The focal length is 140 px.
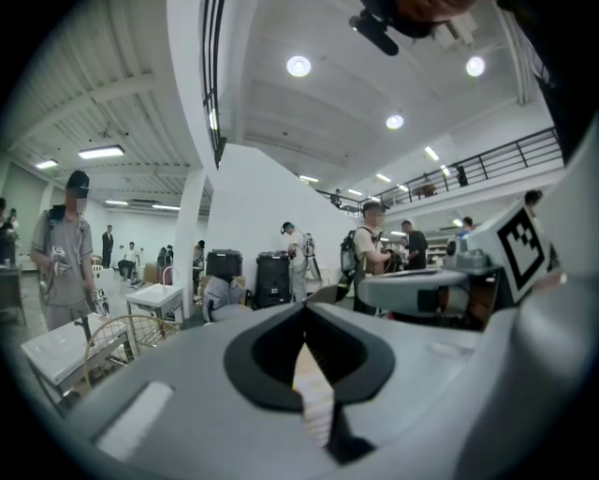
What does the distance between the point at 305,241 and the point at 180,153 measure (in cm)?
266.7

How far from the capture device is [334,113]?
404.7 centimetres

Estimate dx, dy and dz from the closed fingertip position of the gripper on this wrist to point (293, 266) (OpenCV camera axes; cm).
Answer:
(-11.1, 53.4, 230.8)

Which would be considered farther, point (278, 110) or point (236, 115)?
point (278, 110)

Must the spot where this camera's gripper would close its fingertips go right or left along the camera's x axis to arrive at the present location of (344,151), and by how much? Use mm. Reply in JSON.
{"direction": "right", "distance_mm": 2092}

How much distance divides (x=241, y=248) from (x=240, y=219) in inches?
24.00

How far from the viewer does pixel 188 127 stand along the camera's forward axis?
1.086 metres

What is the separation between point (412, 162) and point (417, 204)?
3.538 metres

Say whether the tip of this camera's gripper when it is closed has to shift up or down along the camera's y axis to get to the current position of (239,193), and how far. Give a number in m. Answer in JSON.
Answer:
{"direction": "up", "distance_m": 0.916}

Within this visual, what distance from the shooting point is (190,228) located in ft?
5.667

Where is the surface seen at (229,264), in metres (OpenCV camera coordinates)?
(-1.075, 0.491, 2.020)

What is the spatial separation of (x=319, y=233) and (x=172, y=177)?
3.760m

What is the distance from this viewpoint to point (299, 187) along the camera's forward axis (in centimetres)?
349.1

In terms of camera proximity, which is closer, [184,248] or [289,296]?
[184,248]

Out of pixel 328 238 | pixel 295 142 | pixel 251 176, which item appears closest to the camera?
pixel 251 176

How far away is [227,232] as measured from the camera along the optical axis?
2694 millimetres

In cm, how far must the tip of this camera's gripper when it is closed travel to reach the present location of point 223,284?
174.3

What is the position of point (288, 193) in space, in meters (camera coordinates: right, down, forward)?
(-0.257, -0.961, 3.337)

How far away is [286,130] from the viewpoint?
16.436 feet

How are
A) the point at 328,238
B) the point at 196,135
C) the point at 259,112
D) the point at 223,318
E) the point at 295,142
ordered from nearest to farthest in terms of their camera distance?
the point at 223,318 → the point at 196,135 → the point at 328,238 → the point at 259,112 → the point at 295,142

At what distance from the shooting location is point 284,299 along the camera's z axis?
2.266m

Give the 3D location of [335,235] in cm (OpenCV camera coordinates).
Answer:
(97.7, 7.0, 372.2)

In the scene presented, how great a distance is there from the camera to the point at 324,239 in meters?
3.568

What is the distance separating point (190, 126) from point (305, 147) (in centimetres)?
571.3

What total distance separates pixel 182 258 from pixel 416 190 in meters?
6.696

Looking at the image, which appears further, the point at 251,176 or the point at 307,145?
the point at 307,145

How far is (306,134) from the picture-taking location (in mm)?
5154
